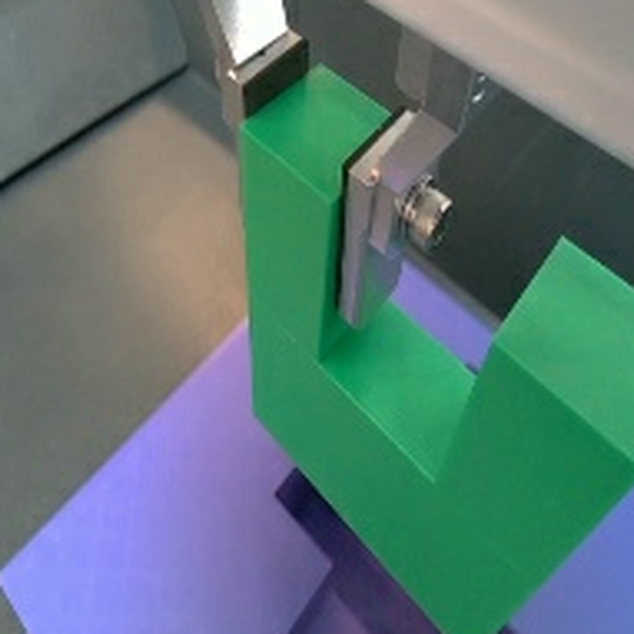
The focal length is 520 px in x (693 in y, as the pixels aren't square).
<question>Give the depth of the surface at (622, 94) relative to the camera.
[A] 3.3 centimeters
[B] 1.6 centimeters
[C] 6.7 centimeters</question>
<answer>[C]</answer>
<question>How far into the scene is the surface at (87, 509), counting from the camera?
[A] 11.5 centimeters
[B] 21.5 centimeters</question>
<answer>[B]</answer>
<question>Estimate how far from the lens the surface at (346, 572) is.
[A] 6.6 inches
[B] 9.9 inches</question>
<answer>[B]</answer>
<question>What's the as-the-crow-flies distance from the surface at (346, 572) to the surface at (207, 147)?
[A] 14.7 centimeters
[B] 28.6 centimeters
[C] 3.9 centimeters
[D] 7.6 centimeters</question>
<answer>[B]</answer>
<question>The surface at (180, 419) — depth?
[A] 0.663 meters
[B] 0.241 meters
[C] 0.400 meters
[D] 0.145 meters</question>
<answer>[B]</answer>
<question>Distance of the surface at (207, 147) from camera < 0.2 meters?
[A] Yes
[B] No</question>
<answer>[B]</answer>
